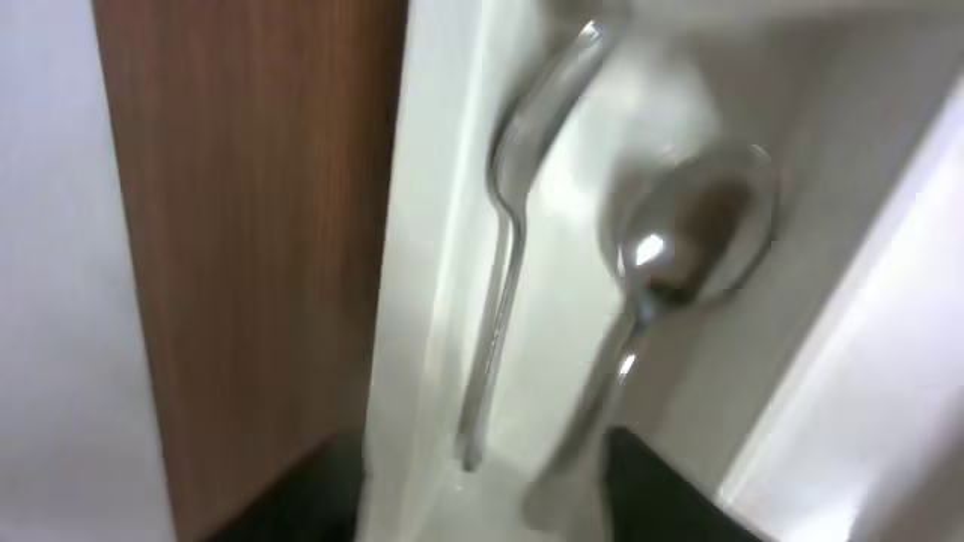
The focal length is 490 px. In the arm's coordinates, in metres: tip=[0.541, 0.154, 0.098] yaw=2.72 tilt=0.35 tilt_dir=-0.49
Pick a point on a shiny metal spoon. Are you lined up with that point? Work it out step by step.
Shiny metal spoon: pixel (695, 235)
Going straight down, the gripper lands at: (570, 263)
Gap right in the image ≈ 0.040 m
Gap up in the image ≈ 0.016 m
Image right, in the arm's axes = (cos(yaw), sin(yaw)) = (cos(2.72), sin(2.72)) = (-0.912, 0.409)
Image up, in the arm's axes = (-sin(yaw), cos(yaw)) = (-0.409, -0.912)
Move = gap right × image right + gap up × image up = 0.040 × (-0.912, 0.409) + 0.016 × (-0.409, -0.912) = (-0.043, 0.002) m
New position = tip + move = (0.541, 0.154) + (-0.043, 0.002) = (0.498, 0.156) m
Distance to move = √((-0.043)² + 0.002²) = 0.043 m
Lined up (within 0.02 m)? 0.043 ≥ 0.02, so no
